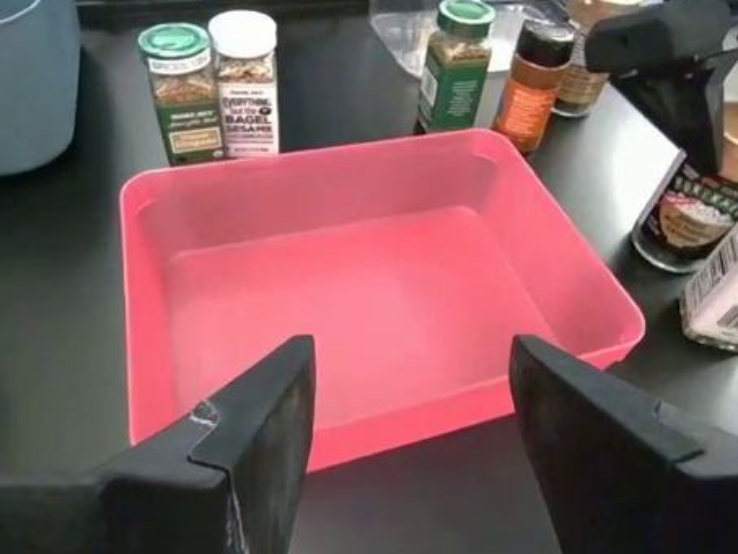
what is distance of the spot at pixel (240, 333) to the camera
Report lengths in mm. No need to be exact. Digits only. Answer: 329
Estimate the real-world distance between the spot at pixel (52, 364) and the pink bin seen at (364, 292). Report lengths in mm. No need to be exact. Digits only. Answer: 190
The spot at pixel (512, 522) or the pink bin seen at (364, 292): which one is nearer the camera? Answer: spot at pixel (512, 522)
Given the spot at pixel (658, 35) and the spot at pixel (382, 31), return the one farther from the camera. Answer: spot at pixel (382, 31)
